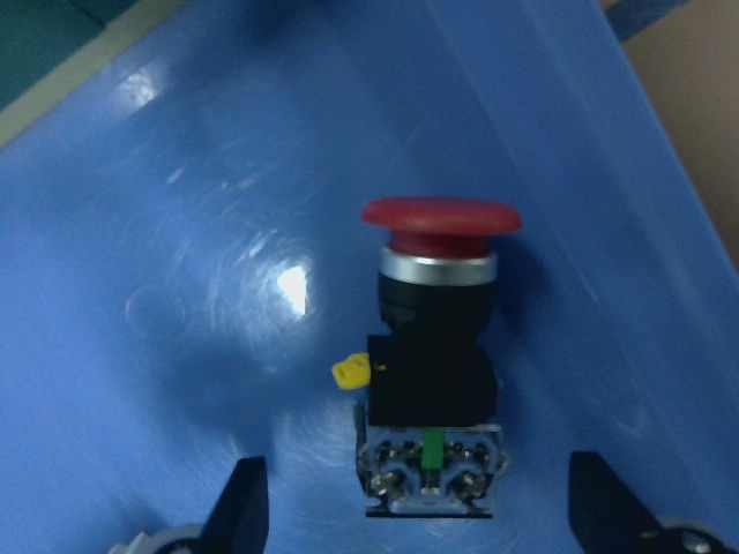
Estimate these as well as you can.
More than 2 inches between the camera and the button at (437, 345)? Reply YES or NO. Answer: YES
Which is farther away in this picture, pixel (215, 426) or pixel (450, 398)? Answer: pixel (215, 426)
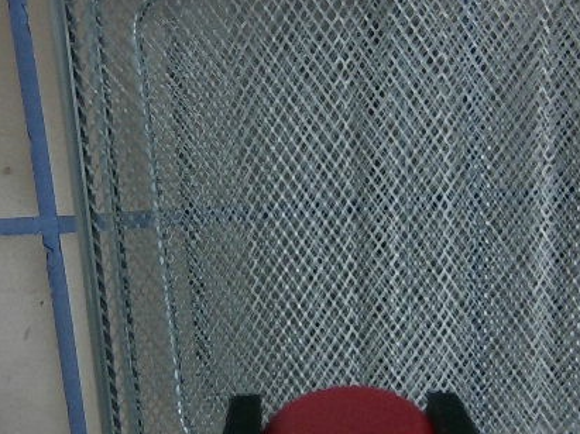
More than 20 inches between the camera and pixel (504, 227)? Reply YES or NO. Answer: NO
Which is farther away in this picture, pixel (10, 357) or pixel (508, 109)? Answer: pixel (10, 357)
